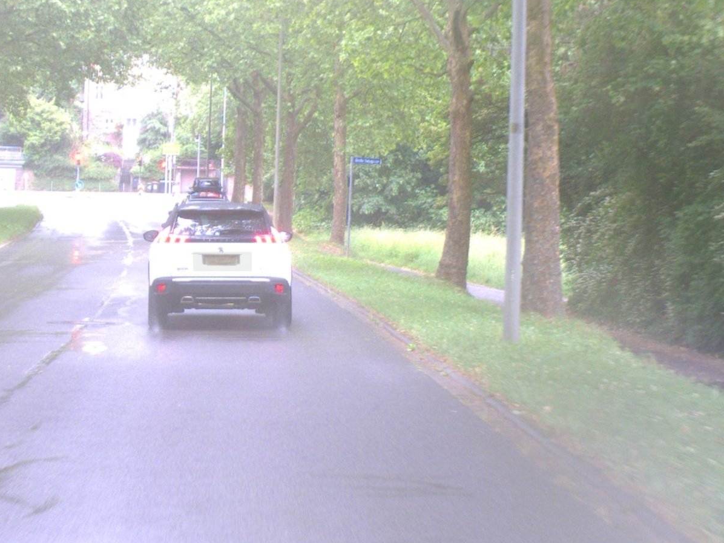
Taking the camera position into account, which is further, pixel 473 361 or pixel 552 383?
pixel 473 361

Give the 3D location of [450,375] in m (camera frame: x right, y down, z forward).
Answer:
(0.76, 0.90, 18.04)

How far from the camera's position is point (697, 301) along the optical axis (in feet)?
136

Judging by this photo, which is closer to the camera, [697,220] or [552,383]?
[552,383]

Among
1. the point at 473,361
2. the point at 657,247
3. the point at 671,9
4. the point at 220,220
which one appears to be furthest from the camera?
the point at 657,247

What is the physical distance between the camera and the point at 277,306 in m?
24.7

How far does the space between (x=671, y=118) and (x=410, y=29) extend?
39.5 feet

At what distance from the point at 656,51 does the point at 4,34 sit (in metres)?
34.7

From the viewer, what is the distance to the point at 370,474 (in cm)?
1167

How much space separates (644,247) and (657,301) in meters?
1.21

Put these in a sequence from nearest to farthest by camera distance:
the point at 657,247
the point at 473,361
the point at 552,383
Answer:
1. the point at 552,383
2. the point at 473,361
3. the point at 657,247

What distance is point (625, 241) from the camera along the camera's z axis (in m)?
45.6

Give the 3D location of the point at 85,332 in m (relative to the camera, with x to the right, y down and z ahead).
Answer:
(-3.21, 0.71, 23.99)

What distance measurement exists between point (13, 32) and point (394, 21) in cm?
2380

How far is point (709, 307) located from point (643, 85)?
4473mm

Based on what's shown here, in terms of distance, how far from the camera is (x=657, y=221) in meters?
46.7

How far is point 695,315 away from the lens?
1647 inches

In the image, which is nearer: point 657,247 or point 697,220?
point 697,220

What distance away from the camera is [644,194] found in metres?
45.4

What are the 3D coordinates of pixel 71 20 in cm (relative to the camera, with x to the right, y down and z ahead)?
(-909, -777, 6443)

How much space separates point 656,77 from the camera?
39829mm

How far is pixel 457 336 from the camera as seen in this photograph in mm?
21047

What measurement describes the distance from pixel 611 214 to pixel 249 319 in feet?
75.8
